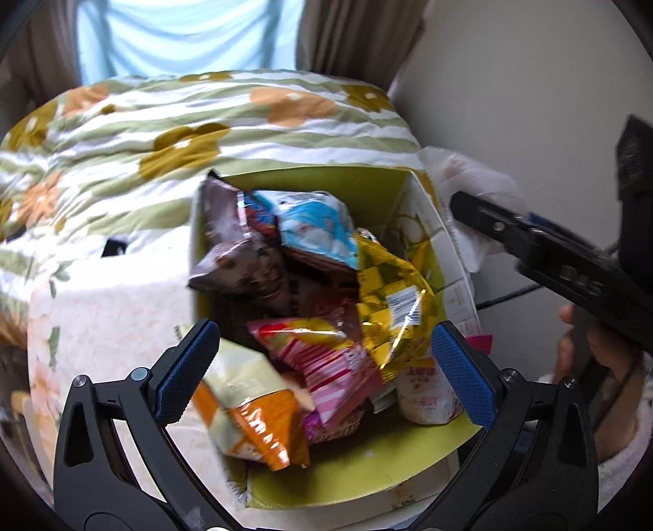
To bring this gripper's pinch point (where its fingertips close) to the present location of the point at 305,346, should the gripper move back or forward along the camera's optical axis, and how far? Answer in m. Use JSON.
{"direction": "forward", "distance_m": 0.055}

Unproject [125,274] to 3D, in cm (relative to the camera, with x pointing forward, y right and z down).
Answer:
(28.4, -30.2, 3.5)

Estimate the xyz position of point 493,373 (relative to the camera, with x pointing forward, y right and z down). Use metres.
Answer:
(0.067, 0.059, 0.043)

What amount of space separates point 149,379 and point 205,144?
0.74 metres

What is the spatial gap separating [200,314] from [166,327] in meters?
0.15

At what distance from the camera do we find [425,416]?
8.02 inches

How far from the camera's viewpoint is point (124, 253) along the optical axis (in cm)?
47.0

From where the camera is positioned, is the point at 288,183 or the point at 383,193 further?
the point at 383,193

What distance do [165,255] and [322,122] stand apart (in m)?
0.70

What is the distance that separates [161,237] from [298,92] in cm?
69.1

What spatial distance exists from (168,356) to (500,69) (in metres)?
0.97

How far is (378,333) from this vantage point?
174 mm

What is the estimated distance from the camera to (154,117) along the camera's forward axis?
0.63 meters

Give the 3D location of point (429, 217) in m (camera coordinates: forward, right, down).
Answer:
(0.288, 0.124, -0.042)

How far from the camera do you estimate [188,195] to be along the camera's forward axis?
551 millimetres

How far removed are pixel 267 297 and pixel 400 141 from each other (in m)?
0.84

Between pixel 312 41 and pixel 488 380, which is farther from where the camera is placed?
pixel 312 41

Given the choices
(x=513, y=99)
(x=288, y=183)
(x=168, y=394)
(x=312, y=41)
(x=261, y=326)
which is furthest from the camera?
(x=312, y=41)

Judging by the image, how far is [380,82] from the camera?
43.07 inches

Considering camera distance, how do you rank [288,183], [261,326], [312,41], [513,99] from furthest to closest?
[312,41], [513,99], [288,183], [261,326]

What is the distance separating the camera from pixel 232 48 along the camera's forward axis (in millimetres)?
868

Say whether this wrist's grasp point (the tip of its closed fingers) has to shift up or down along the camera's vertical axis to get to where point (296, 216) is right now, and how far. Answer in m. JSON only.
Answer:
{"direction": "up", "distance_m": 0.063}

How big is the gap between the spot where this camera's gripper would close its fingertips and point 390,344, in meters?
0.07

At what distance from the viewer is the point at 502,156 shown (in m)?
0.60

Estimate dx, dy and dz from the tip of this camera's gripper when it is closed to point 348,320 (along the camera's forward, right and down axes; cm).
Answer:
(6.7, 1.7, 2.1)

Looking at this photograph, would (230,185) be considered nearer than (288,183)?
Yes

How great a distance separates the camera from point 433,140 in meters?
0.92
